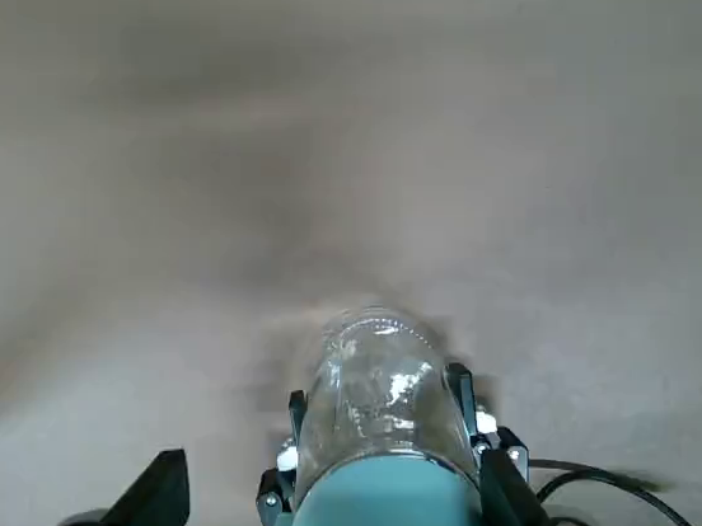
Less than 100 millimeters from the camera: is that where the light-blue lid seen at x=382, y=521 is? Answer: no
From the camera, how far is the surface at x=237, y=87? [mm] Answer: Maybe 279 millimeters.
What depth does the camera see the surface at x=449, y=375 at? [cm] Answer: Estimated at 26.3 centimeters.
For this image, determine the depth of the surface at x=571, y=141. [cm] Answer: About 27.4 centimeters from the camera.
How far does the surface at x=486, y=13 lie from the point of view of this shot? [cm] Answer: It's about 26.3 centimeters away.
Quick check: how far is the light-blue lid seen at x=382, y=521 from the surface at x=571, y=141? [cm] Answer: roughly 22.9 centimeters
